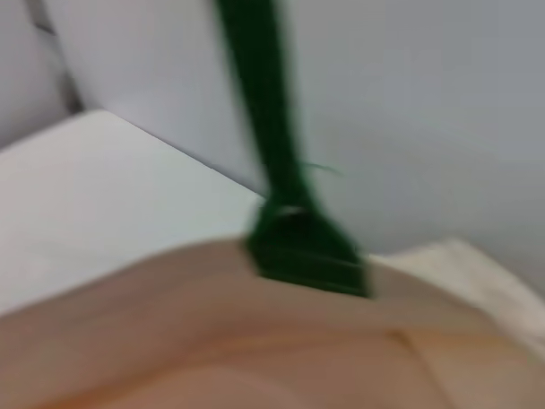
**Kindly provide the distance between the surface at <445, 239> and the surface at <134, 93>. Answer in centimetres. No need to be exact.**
42

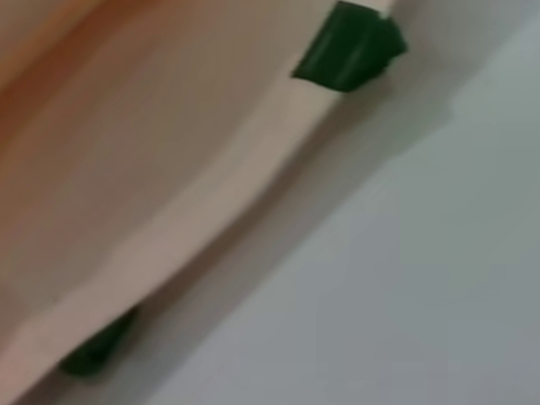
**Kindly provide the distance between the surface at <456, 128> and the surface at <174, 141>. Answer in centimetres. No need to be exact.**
12

